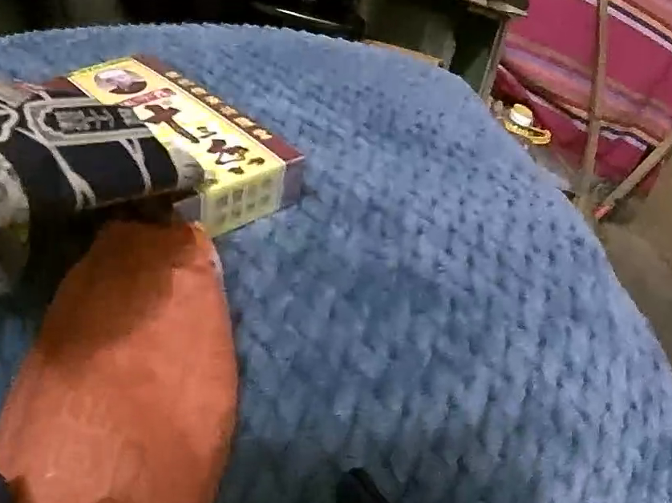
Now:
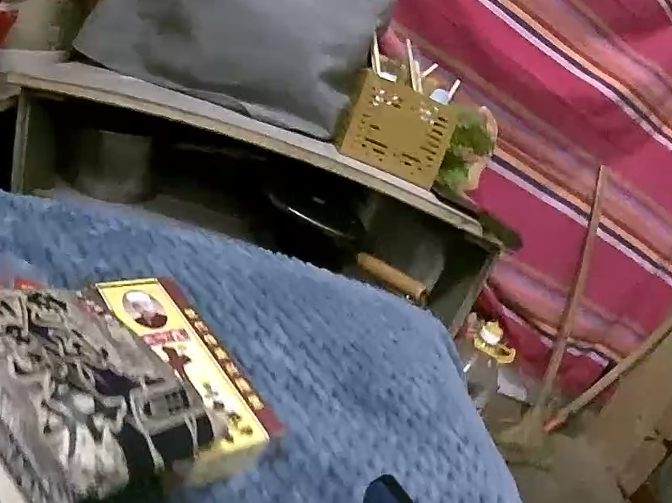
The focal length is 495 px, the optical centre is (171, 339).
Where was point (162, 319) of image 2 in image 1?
[141, 84]
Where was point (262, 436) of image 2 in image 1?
[277, 164]
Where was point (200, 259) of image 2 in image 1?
[180, 41]
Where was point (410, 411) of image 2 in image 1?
[448, 142]
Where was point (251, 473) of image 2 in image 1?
[277, 217]
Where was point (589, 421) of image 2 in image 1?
[637, 209]
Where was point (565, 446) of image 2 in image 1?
[617, 235]
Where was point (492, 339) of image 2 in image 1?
[523, 120]
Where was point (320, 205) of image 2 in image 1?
[310, 3]
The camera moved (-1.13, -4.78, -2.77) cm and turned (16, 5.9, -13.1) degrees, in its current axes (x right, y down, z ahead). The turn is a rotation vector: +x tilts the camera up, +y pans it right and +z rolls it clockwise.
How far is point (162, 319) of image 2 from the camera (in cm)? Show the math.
Same point in image 1: (141, 84)
Lens distortion: too large to triangulate
Estimated depth ≈ 25.3 cm
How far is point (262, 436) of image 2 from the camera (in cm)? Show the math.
Same point in image 1: (277, 164)
Lens distortion: too large to triangulate
Estimated depth ≈ 20.7 cm
